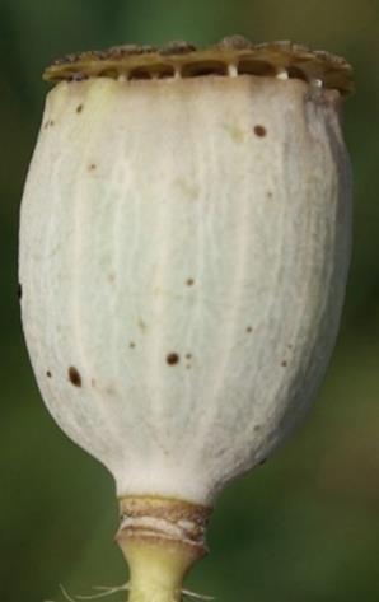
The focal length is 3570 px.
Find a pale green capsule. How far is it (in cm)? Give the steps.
Pixel: (185, 256)
Endpoints: (158, 493), (211, 50)
Size in the image = √((211 − 158)² + (493 − 50)²) = 446 px
Real size ≈ 1.6 cm
Distance = focal length × real size / size in the image = 3570 × 1.6 / 446 = 12.8 cm
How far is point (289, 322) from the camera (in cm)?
12.9
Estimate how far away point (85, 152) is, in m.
0.13
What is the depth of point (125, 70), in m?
0.13
